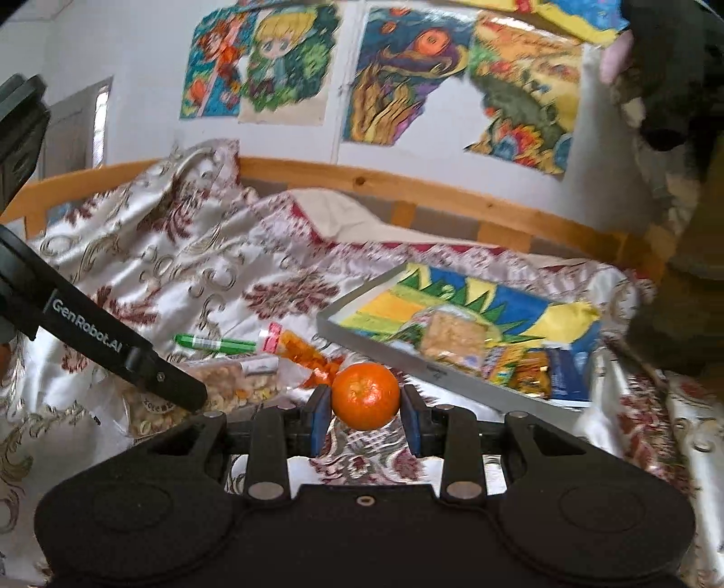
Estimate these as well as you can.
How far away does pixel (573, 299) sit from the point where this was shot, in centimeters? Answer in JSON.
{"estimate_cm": 49.2}
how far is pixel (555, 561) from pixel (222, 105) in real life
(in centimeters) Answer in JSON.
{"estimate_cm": 105.8}
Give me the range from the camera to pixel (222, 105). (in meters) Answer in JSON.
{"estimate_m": 0.768}
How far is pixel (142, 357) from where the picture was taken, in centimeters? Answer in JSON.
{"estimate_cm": 11.5}
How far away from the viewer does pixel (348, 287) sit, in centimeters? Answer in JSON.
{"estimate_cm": 58.0}
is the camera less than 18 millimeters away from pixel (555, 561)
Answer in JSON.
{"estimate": false}
